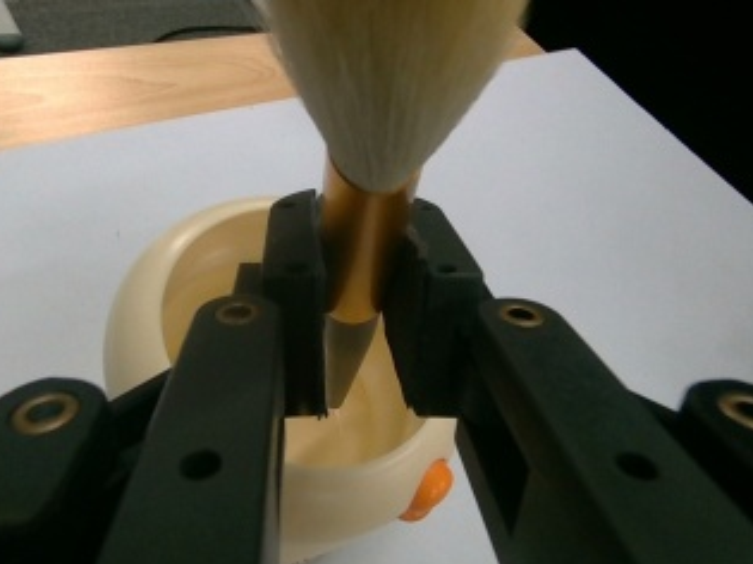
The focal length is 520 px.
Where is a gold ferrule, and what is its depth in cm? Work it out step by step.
Pixel: (364, 216)
Endpoints: (323, 240), (396, 250)
Apparent size = sqrt((396 - 323)^2 + (250 - 240)^2) = 74 px
Actual size ≈ 1.4 cm
Depth = focal length * actual size / apparent size = 520 * 1.4 / 74 = 9.8 cm
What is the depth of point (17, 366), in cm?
20.4
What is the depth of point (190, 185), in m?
0.28
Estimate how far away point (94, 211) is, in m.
0.26
